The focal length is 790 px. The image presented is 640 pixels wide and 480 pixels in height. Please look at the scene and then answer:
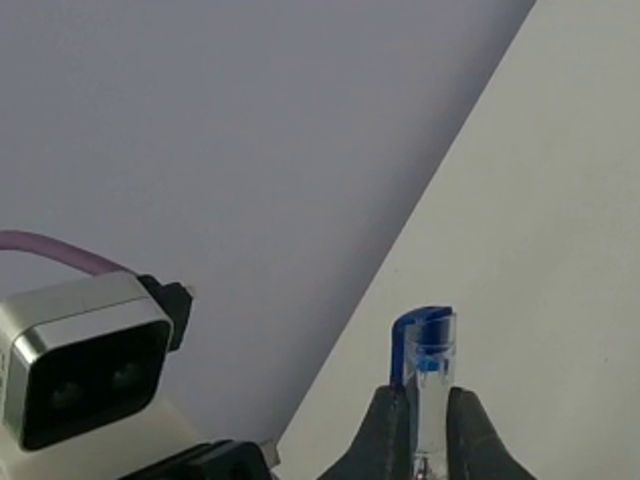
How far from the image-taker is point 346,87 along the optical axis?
0.729 m

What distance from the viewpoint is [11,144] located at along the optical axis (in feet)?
2.076

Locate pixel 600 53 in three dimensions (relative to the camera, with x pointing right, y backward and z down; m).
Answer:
(0.225, -0.623, -0.151)

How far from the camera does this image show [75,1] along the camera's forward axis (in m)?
0.637

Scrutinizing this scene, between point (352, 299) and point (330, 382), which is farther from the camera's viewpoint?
point (352, 299)

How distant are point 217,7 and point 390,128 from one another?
7.30 inches

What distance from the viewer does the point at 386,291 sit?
2.289 ft

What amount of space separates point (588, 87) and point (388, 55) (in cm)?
20.0

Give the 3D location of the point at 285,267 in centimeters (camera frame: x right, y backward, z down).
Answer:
(-2.9, -72.9, 2.6)

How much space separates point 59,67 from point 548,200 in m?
0.380

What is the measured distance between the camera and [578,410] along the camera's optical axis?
450 millimetres

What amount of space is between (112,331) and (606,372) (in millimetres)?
325

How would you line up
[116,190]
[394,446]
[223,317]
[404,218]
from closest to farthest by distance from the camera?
[394,446]
[116,190]
[223,317]
[404,218]

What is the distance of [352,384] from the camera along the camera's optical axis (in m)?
0.666

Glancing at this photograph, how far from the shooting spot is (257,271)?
0.719 metres

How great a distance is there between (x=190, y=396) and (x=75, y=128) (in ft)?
0.796

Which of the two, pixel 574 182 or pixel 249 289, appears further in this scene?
pixel 249 289

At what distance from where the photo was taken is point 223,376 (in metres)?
0.721

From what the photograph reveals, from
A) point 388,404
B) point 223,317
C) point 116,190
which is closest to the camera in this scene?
point 388,404

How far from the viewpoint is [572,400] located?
0.459m

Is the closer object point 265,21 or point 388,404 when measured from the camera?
point 388,404

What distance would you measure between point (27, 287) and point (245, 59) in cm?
25.3

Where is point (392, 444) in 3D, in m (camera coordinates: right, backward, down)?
(0.010, -0.110, 0.029)
